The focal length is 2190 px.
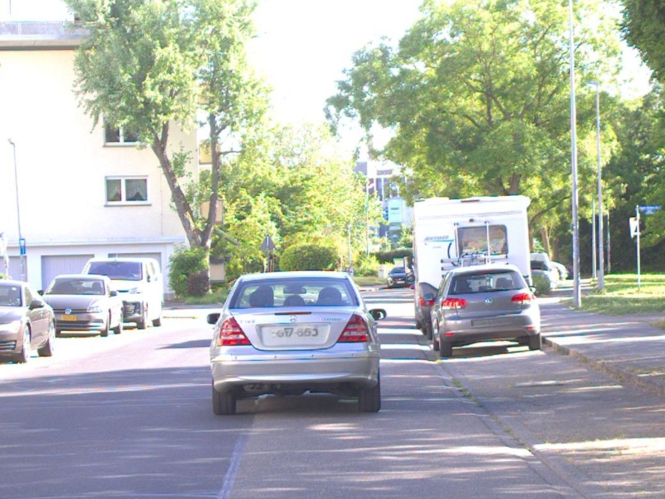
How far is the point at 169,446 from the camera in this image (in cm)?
1885

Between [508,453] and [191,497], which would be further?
[508,453]

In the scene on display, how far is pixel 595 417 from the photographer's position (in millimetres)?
21549

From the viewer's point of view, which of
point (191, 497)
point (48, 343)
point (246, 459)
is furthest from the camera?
point (48, 343)

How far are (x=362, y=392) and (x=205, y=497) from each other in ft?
22.7

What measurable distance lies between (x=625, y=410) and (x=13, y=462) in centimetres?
719

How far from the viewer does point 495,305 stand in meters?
36.5

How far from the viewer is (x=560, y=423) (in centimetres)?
2061

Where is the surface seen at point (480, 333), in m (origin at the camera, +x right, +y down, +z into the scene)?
(2.47, 1.39, 36.61)

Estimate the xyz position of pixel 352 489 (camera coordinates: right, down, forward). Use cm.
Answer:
(14, 164, 1506)

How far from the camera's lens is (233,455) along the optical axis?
1791cm

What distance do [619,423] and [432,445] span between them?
8.68 ft

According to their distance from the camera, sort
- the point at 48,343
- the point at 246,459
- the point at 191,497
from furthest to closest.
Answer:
the point at 48,343
the point at 246,459
the point at 191,497

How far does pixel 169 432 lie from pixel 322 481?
497cm

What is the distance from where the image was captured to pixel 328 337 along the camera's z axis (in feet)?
67.9

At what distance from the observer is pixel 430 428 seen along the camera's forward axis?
20.4 m

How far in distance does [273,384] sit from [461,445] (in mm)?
2746

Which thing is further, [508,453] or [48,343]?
[48,343]

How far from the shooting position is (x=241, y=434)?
2018 cm

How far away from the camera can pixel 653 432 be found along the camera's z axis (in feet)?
63.5

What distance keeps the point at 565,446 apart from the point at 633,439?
0.74 m

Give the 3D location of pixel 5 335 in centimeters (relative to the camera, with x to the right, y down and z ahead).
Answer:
(-554, 144, 3702)
